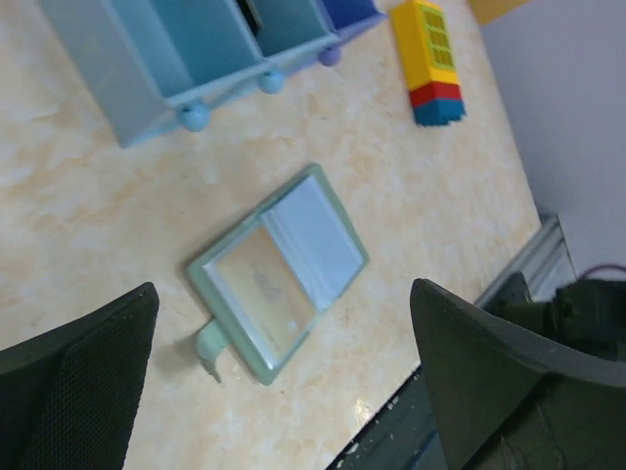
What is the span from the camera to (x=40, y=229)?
0.221m

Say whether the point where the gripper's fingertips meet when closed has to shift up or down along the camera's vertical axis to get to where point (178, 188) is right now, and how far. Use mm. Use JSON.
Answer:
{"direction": "up", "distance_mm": 51}

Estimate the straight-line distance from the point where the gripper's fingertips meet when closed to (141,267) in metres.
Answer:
0.146

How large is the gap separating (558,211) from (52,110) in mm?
780

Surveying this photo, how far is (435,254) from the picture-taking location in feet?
1.601

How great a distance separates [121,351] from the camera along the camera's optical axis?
0.363 ft

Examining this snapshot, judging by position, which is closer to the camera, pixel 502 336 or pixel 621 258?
pixel 502 336

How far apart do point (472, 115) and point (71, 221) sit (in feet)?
1.790

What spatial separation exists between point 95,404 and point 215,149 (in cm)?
23.7

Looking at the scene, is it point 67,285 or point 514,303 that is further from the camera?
point 514,303

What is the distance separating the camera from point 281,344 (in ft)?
1.012

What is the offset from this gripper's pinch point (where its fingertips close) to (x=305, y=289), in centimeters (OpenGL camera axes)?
(0.3, -2.3, -18.5)

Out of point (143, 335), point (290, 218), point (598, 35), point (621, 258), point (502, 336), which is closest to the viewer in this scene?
point (502, 336)

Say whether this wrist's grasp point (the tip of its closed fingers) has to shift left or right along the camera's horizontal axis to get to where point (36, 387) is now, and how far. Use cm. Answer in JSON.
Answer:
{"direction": "left", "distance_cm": 4.0}

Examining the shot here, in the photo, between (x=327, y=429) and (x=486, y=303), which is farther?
(x=486, y=303)

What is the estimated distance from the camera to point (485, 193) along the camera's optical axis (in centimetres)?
59.6

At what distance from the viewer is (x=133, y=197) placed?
0.854 feet

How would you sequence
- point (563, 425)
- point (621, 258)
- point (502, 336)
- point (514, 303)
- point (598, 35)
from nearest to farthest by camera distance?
point (563, 425) < point (502, 336) < point (514, 303) < point (598, 35) < point (621, 258)

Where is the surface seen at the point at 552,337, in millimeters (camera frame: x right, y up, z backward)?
(261, -112, -477)

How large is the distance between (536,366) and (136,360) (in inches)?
4.04

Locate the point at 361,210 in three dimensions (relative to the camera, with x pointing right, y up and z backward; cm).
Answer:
(4.6, 2.4, -41.1)

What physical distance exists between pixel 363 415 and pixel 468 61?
51.6 cm

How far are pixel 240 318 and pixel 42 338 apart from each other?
200mm

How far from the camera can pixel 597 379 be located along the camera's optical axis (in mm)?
69

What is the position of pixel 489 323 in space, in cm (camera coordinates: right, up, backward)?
(4.3, -2.1, -10.5)

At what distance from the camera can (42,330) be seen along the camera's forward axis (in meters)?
0.216

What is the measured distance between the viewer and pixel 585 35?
63.4 centimetres
